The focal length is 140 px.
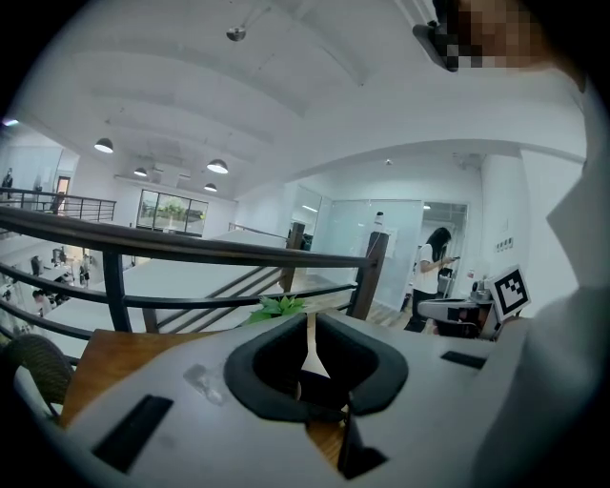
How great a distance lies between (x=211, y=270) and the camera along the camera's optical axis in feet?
5.12

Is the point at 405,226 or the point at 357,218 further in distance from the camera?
the point at 357,218

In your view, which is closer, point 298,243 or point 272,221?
point 298,243

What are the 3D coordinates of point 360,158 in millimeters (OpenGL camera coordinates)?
(627, 1009, -1507)

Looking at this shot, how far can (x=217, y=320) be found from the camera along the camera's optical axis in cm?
166.6

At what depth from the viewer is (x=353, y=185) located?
3.64m

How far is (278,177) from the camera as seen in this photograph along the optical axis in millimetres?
2783

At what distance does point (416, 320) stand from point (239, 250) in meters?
1.77

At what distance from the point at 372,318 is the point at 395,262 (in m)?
1.31

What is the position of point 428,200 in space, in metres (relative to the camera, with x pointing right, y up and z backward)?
(2.368, 0.846, -2.282)

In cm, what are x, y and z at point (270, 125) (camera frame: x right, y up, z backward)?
(-88.6, 279.2, -277.3)

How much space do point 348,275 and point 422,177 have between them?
2756 millimetres

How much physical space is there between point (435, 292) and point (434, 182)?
2301 mm

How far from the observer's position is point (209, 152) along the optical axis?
353.8 centimetres

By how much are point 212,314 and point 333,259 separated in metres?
1.87

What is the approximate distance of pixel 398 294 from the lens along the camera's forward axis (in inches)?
101.12

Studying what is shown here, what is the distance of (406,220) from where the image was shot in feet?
8.63

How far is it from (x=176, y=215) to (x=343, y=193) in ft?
20.89

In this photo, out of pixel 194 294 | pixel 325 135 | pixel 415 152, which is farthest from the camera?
pixel 325 135

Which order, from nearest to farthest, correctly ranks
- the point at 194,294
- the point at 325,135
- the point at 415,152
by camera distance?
1. the point at 415,152
2. the point at 194,294
3. the point at 325,135

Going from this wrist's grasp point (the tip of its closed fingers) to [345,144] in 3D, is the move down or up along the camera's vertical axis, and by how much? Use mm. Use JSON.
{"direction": "up", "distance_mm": 1305}

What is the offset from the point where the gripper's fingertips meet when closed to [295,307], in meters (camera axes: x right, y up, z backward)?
(-0.042, -0.132, -0.286)

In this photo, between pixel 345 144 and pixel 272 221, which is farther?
pixel 272 221

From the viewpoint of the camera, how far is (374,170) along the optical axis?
3188 mm

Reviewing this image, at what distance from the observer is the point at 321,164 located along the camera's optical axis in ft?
6.17

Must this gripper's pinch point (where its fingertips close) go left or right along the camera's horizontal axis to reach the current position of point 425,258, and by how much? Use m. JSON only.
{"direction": "right", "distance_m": 1.230}

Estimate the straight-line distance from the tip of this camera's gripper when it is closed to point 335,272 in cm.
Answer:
367.2
